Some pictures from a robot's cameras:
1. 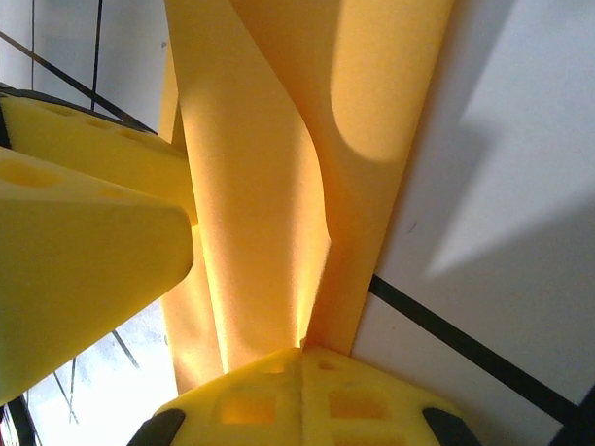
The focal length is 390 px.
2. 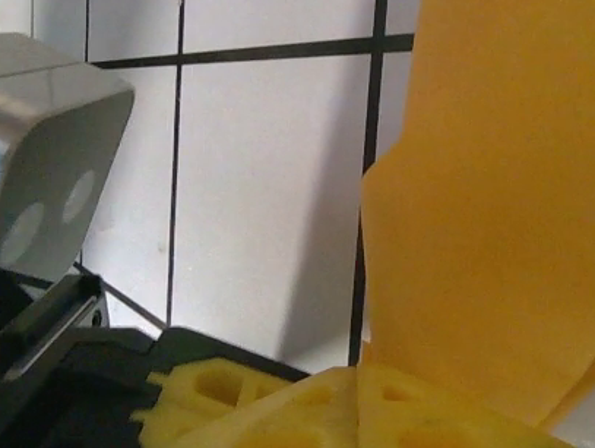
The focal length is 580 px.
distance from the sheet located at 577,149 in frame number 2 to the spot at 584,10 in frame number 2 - 2.2 centimeters
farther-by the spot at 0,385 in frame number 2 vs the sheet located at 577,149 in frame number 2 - 2.4 centimeters
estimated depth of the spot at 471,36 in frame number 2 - 10.6 centimeters
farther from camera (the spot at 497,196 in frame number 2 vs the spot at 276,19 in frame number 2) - The spot at 276,19 in frame number 2
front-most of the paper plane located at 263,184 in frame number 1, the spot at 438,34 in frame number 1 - The spot at 438,34 in frame number 1
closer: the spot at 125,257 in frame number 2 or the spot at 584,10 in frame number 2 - The spot at 584,10 in frame number 2
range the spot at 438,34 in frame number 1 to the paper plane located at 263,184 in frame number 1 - 4.5 centimeters
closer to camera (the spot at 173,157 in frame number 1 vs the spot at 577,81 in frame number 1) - The spot at 577,81 in frame number 1
